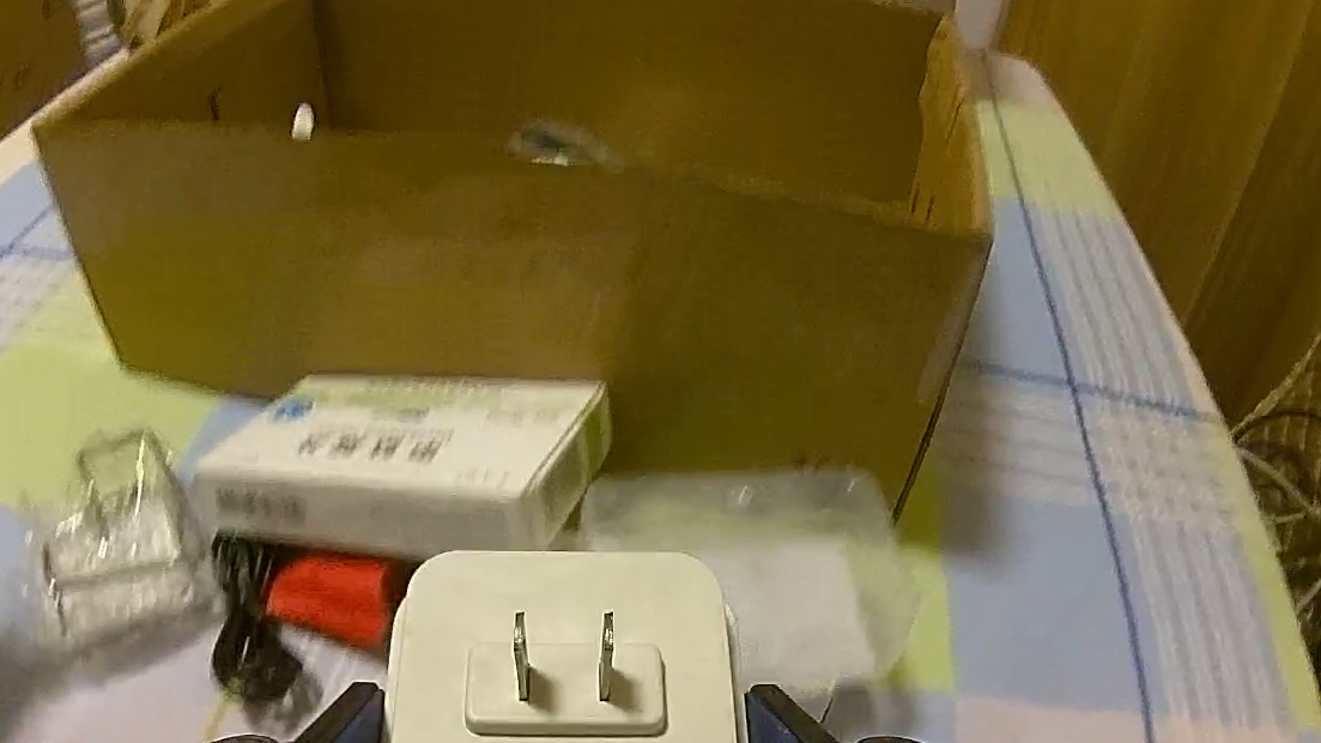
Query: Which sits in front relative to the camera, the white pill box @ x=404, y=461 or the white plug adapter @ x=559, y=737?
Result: Going with the white plug adapter.
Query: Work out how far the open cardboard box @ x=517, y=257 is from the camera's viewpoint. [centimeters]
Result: The camera is 26.0 cm from the open cardboard box @ x=517, y=257.
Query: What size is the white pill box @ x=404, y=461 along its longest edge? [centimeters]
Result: Around 12.9 cm long.
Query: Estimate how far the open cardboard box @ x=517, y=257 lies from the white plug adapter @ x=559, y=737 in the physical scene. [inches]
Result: It comes to 6.9 in.
